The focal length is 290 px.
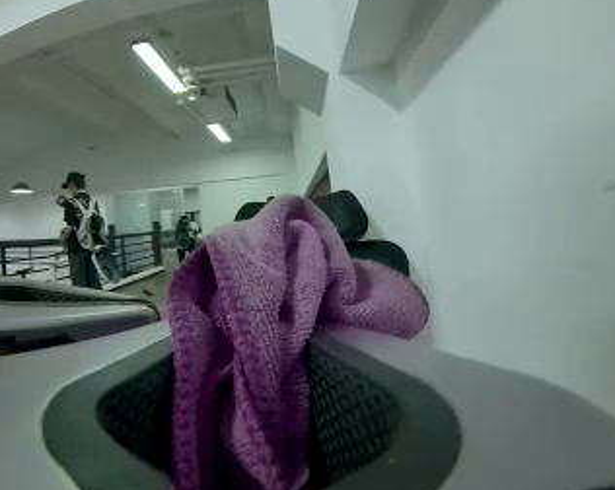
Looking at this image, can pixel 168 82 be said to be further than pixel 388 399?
Yes

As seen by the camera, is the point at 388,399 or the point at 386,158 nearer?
the point at 388,399

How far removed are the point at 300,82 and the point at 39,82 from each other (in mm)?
4051

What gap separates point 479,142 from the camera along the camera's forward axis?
507 millimetres

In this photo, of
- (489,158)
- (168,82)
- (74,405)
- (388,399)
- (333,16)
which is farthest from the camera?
(168,82)

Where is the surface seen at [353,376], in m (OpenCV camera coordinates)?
(0.014, 0.039, 0.087)

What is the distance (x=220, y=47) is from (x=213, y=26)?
39.5 cm

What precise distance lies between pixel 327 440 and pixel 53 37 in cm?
194.9

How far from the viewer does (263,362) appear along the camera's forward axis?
94 mm

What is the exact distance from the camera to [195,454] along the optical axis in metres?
0.088

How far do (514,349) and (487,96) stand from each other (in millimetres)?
444

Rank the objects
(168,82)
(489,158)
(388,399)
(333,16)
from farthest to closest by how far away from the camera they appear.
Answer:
1. (168,82)
2. (333,16)
3. (489,158)
4. (388,399)

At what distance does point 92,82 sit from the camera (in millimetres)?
3005

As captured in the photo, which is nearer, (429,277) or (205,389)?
(205,389)

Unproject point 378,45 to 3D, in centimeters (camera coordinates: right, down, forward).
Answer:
(20.3, -50.5, 65.9)

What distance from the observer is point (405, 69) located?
2.367 ft

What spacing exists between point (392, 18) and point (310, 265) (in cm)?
70.6

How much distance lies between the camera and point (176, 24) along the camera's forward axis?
90.73 inches

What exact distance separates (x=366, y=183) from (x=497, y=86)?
46.0cm

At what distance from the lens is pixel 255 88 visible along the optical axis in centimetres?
385.9

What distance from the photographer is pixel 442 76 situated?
22.13 inches

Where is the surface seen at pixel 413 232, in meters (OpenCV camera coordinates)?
(0.307, -0.031, 0.855)

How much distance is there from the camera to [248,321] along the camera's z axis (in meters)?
0.094
